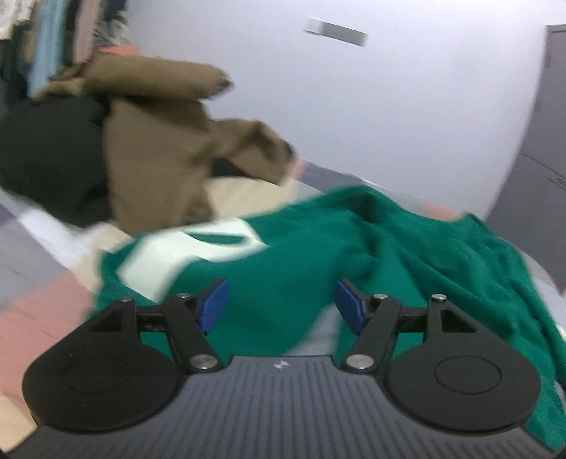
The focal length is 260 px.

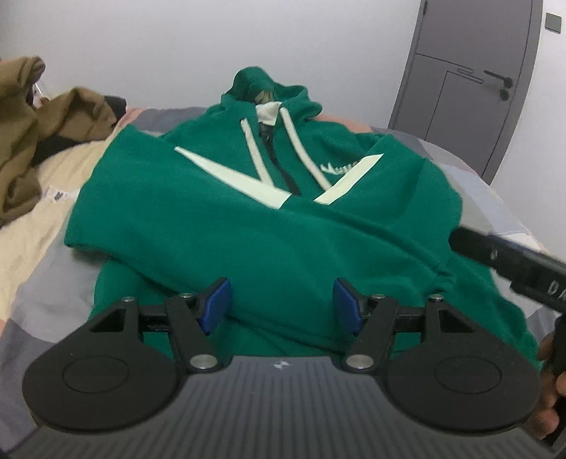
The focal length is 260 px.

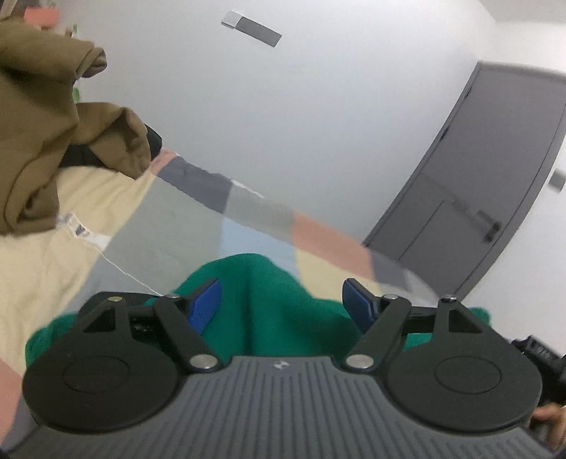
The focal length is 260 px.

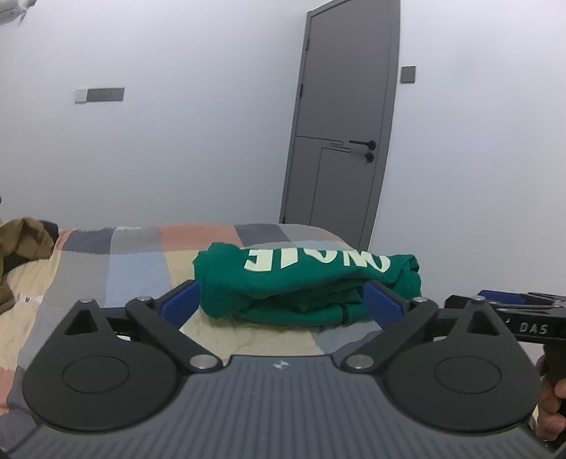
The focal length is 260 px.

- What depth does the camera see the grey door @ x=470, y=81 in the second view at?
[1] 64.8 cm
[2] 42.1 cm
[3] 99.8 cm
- 3
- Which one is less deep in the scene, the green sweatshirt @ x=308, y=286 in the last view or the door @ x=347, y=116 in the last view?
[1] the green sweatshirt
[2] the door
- 1
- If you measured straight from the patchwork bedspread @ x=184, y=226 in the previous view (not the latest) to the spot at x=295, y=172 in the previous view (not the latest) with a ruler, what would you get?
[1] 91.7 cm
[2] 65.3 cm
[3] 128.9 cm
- 3
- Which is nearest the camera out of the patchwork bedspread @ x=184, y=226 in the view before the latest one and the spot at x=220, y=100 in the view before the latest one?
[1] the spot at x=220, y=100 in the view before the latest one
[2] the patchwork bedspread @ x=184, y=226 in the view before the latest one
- 2
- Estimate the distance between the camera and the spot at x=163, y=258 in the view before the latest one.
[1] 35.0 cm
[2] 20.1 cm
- 1
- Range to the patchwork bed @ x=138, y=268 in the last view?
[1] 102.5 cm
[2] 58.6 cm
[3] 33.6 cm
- 2
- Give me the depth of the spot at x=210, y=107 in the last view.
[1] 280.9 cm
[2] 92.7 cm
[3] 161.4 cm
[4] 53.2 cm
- 3
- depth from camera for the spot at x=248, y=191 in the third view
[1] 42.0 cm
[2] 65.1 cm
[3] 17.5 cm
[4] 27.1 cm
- 2
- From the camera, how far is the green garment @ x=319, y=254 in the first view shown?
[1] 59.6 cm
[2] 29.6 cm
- 2
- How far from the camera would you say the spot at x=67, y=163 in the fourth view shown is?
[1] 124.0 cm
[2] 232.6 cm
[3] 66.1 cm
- 1
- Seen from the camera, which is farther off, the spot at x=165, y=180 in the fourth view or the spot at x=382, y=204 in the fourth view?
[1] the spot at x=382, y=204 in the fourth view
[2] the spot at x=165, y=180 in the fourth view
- 2
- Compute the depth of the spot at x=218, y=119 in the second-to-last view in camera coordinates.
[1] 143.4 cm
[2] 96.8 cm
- 1
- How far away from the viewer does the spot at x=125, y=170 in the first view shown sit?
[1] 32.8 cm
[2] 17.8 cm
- 1
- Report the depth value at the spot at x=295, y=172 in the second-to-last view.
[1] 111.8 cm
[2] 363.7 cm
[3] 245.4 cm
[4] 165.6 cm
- 4
